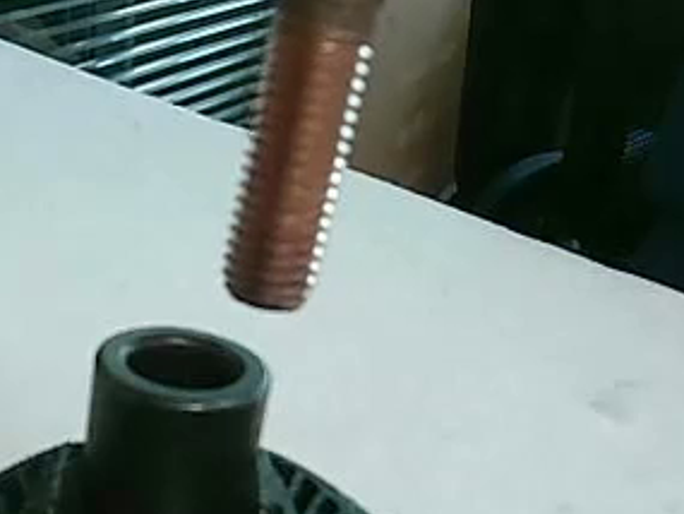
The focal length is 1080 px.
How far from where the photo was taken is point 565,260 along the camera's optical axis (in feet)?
1.583

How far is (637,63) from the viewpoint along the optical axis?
58.9 centimetres

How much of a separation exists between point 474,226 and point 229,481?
38.9cm

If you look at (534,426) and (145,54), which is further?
(145,54)

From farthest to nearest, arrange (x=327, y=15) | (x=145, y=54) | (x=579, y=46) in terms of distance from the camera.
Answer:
(x=145, y=54)
(x=579, y=46)
(x=327, y=15)

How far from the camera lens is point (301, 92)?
0.321 feet

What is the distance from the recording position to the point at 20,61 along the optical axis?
622 mm

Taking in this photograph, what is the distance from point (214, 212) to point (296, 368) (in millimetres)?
122

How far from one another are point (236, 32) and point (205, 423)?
40.19 inches

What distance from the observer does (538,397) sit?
0.387m

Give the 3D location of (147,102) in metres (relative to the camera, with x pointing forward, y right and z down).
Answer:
(0.585, -0.105, -0.085)

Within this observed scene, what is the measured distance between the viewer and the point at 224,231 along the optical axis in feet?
1.522

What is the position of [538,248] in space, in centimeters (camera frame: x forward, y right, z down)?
(48.9, 8.5, -0.3)

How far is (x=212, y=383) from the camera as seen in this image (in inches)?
5.20

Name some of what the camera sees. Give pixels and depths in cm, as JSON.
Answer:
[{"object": "sleeve", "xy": [174, 440], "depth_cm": 11.5}]

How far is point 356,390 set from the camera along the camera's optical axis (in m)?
0.374

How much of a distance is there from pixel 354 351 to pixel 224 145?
18.7cm

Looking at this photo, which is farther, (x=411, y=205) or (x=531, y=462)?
(x=411, y=205)
